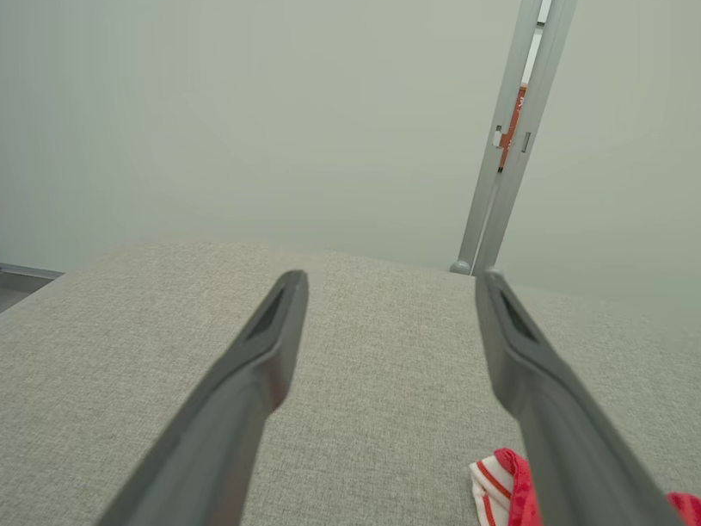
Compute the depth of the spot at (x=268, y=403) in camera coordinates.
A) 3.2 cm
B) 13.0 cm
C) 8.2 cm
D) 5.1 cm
C
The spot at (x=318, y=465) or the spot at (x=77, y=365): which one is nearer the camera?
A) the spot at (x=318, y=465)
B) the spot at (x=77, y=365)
A
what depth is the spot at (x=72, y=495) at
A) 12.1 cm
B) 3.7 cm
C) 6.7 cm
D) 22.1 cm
D
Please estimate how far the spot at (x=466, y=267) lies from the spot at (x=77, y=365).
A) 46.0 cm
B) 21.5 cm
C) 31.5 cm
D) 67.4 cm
D
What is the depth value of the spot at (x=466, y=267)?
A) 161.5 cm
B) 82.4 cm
B
